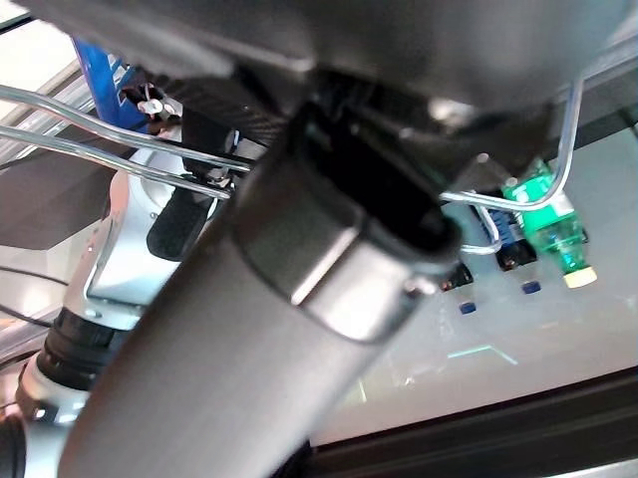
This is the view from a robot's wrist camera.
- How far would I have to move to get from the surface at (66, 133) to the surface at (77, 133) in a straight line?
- 30 millimeters
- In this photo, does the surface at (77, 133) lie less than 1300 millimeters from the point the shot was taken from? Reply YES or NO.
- YES
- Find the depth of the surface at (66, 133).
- 675 millimeters
